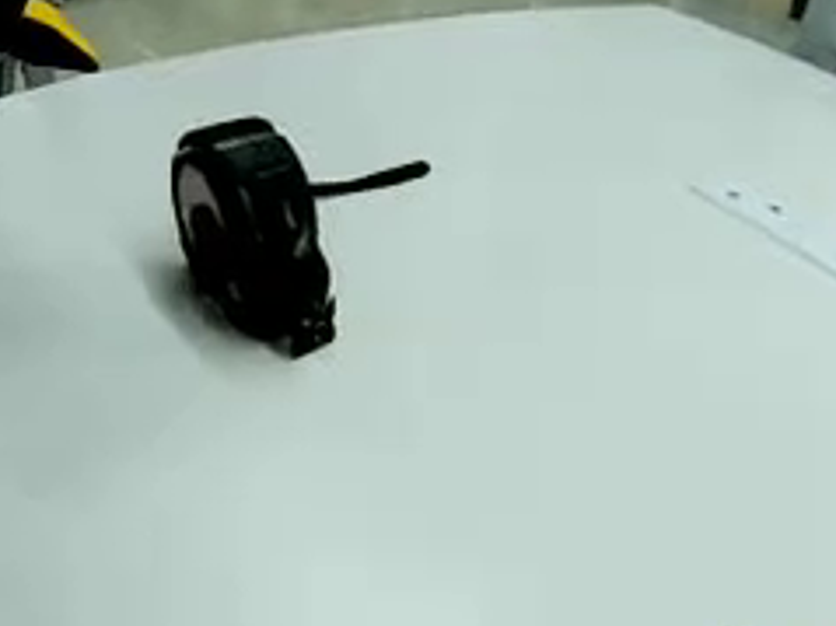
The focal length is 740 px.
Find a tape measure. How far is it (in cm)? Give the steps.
Pixel: (250, 225)
Opposite edges: (254, 336), (301, 160)
Size in the image = sqrt((301 - 254)^2 + (336 - 160)^2) = 182 px
True size ≈ 8.2 cm
Depth = focal length * true size / size in the image = 740 * 8.2 / 182 = 33.3 cm
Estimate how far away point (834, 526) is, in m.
0.241
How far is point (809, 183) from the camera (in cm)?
50.2
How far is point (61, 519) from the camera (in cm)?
25.1
